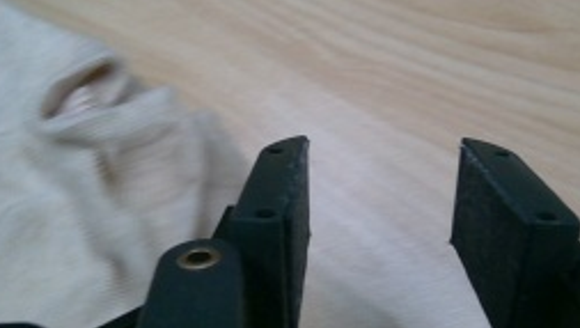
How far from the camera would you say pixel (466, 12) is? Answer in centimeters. 19.7 cm
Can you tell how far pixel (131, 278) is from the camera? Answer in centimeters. 13.6 cm
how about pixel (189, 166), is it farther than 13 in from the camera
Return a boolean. false
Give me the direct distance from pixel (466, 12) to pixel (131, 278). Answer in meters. 0.158 m
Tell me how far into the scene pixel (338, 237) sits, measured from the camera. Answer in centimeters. 14.1 cm
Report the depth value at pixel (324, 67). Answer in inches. 7.2 in
